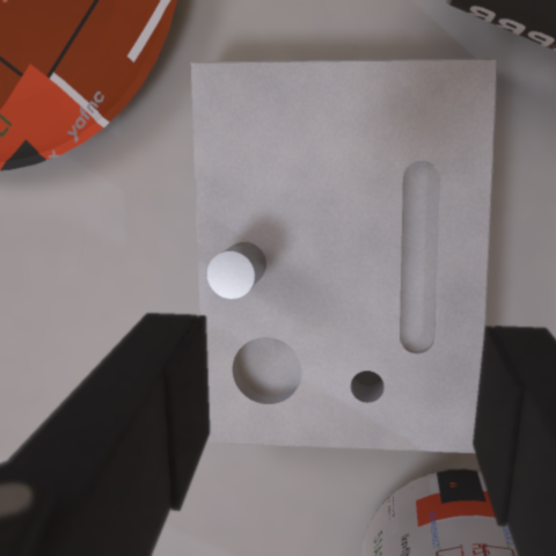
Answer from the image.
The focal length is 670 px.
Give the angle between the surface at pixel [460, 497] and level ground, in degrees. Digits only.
90
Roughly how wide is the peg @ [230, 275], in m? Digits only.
0.014
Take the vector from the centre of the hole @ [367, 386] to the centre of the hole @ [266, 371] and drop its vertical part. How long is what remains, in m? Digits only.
0.033
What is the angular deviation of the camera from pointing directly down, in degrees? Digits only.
14
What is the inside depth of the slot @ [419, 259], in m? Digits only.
0.003
